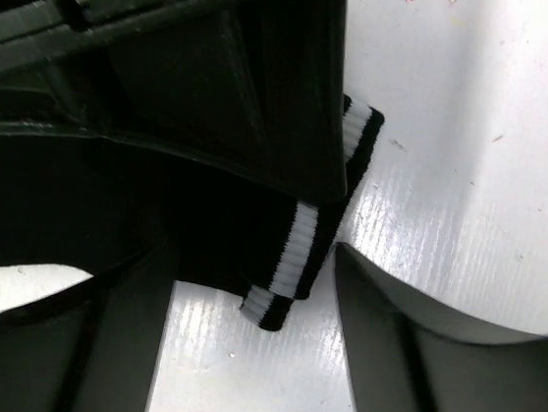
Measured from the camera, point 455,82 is 151 mm away.
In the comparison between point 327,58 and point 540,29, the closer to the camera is point 327,58.
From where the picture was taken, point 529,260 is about 160 mm away.
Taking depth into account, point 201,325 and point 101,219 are 63 mm apart.
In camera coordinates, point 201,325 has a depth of 168 mm.
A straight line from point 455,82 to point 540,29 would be 37 mm long.
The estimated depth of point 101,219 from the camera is 161 mm.
